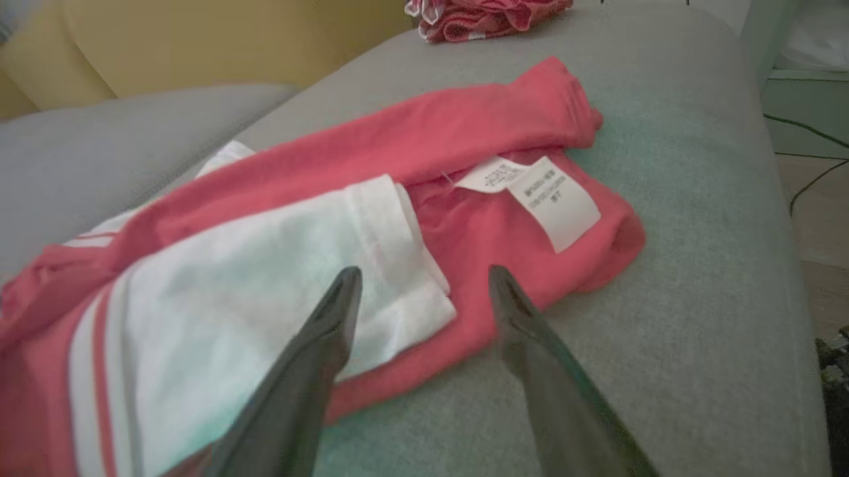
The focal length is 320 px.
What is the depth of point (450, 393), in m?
0.11
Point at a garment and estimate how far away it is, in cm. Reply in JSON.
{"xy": [422, 140], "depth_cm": 16.0}
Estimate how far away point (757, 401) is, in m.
0.10
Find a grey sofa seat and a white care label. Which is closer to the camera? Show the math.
Grey sofa seat: pixel (89, 158), depth ≈ 47.0 cm
White care label: pixel (546, 191), depth ≈ 12.2 cm
Comparison: 12.2 < 47.0
Closer: white care label
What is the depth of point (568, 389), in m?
0.06
